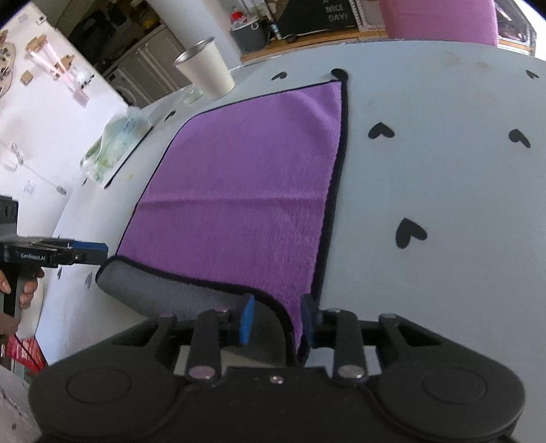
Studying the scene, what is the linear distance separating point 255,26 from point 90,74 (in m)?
1.36

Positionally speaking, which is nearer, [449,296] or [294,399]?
[294,399]

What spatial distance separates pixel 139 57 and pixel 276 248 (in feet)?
9.12

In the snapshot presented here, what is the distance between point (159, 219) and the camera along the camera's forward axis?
300 millimetres

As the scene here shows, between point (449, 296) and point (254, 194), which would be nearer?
point (449, 296)

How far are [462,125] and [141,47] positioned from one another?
272.5cm

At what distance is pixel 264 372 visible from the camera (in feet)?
0.19

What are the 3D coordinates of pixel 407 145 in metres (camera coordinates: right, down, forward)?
(0.122, -0.086, 0.207)

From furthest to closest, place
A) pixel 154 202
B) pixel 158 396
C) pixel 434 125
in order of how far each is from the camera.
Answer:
pixel 154 202 > pixel 434 125 > pixel 158 396

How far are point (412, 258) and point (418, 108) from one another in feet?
0.57

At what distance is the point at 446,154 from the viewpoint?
7.34 inches

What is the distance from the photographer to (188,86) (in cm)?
51.4

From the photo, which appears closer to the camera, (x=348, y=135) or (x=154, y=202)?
(x=348, y=135)

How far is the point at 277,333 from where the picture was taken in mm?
164

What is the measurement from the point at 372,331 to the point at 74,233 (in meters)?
0.62

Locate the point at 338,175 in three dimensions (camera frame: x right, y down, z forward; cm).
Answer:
(5.4, -5.5, 22.0)

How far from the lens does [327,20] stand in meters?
1.33

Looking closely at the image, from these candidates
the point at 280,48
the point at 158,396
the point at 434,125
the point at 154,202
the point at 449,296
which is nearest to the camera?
the point at 158,396

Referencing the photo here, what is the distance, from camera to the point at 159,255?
270 millimetres

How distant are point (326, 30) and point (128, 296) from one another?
2058 mm

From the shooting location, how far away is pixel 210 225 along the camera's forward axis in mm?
256

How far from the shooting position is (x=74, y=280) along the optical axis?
35.9 cm

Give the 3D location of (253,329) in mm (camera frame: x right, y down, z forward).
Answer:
(-18, 67, 174)
